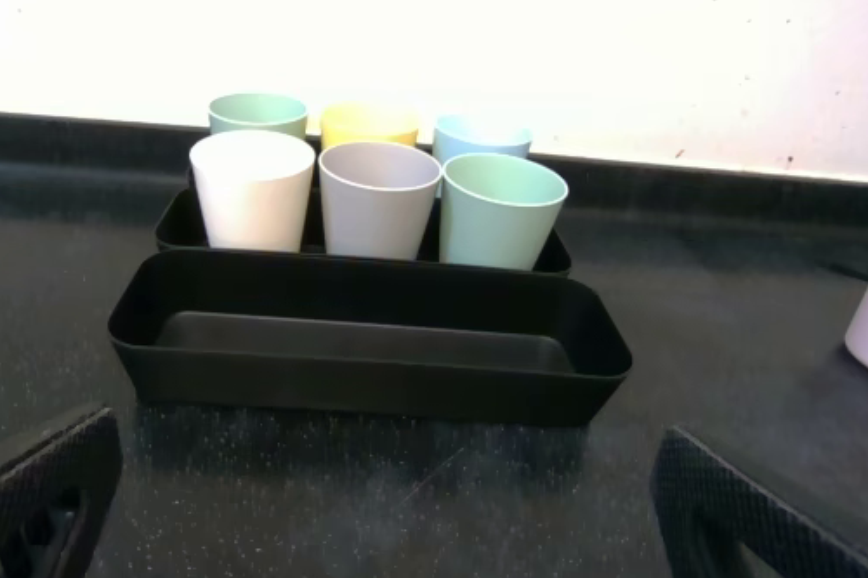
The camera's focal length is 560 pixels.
The longest measurement of the low black tray is around 0.26 metres.
Looking through the camera, the low black tray is about 0.27 metres away.
